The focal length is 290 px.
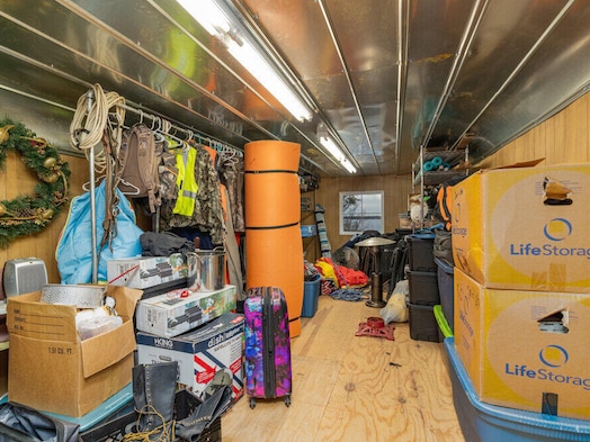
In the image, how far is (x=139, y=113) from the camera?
7.06ft

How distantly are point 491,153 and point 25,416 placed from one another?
4.32 meters

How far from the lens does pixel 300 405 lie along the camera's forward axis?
180cm

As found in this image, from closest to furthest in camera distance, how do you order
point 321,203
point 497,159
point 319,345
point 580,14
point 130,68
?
point 580,14, point 130,68, point 319,345, point 497,159, point 321,203

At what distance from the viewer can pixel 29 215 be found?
76.9 inches

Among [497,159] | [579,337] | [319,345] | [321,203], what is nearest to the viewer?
[579,337]

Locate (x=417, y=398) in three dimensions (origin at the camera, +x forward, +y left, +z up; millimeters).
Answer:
(1866, -774, -1133)

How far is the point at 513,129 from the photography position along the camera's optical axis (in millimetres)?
2684

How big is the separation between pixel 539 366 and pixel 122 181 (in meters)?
2.57

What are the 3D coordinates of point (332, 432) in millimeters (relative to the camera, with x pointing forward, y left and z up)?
(1570, -202, -1143)

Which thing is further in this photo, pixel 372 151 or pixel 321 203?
pixel 321 203

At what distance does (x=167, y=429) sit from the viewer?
1.27m

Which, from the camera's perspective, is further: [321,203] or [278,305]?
[321,203]

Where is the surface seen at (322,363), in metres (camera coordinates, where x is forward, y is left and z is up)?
(2.30, -0.21, -1.13)

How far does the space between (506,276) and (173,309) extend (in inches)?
65.2

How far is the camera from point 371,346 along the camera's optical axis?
2601mm

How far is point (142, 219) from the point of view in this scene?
9.62ft

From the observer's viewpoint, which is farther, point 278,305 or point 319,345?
point 319,345

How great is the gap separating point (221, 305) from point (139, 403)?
30.5 inches

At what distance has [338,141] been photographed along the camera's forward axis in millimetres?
3762

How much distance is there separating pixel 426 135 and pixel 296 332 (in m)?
2.69

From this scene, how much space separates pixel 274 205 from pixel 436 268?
1.55 m

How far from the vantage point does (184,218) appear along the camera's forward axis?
246 cm
